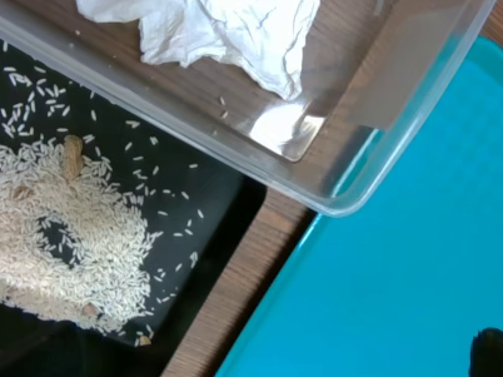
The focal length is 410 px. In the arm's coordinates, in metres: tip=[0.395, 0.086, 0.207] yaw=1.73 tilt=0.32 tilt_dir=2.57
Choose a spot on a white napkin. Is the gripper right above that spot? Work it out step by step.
White napkin: at (234, 18)
Spot straight below the gripper: (214, 185)
Error right in the picture ≈ 0.014 m
Error up in the picture ≈ 0.113 m
Picture right, in the arm's axes = (cos(yaw), sin(yaw)) = (cos(1.73), sin(1.73)) = (-0.159, 0.987)
Picture up, in the arm's axes = (-sin(yaw), cos(yaw)) = (-0.987, -0.159)
Move = error right × picture right + error up × picture up = 0.014 × (-0.159, 0.987) + 0.113 × (-0.987, -0.159) = (-0.114, -0.004) m
Target = tip + move = (0.395, 0.086) + (-0.114, -0.004) = (0.281, 0.082) m
Distance to move = √((-0.114)² + (-0.004)²) = 0.114 m
Lined up (within 0.02 m)? 0.114 ≥ 0.02, so no
